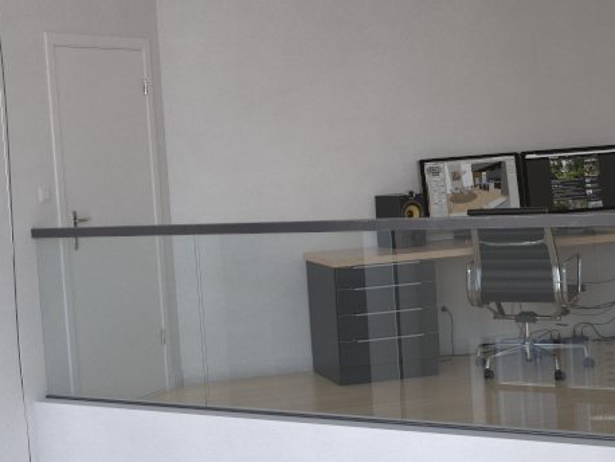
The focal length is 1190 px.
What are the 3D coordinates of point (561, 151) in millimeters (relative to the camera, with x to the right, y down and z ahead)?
(1632, -518, 7926)

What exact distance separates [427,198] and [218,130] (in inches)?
54.5

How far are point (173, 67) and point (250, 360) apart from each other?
2358 mm

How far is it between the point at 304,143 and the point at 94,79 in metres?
1.51

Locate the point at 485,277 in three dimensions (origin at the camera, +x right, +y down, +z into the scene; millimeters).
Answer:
(729, 191, 5042)

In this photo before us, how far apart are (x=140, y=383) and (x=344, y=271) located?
1289mm

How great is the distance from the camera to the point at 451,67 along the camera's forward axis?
7.79m

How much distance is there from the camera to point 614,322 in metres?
4.82

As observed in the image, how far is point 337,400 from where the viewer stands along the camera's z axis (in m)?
5.41

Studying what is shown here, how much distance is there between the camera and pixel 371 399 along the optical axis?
210 inches

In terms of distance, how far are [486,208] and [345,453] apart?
219 centimetres

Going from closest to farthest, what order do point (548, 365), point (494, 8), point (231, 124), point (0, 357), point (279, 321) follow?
point (548, 365) → point (279, 321) → point (0, 357) → point (231, 124) → point (494, 8)

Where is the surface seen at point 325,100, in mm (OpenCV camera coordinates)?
(111, -824, 7544)

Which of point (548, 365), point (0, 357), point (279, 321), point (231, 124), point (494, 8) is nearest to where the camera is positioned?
point (548, 365)

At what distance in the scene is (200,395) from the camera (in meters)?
5.75

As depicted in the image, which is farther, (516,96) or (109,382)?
(516,96)

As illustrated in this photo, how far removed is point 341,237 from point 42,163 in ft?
5.99

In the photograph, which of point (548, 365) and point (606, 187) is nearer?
point (548, 365)

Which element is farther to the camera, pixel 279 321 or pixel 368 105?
pixel 368 105

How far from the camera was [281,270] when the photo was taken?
548 centimetres

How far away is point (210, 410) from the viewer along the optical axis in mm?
5725

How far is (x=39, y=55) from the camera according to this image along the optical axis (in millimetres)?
6202

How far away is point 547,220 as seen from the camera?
4.88m
